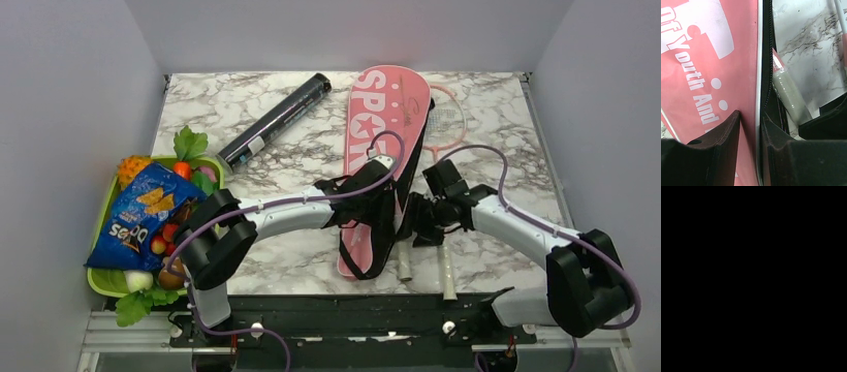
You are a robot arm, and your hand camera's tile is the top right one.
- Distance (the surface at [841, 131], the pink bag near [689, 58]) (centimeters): 17
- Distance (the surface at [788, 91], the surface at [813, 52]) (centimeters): 7
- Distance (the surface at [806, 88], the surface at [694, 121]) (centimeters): 15
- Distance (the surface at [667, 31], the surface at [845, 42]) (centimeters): 22
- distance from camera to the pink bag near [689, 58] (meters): 0.16
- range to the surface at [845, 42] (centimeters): 20
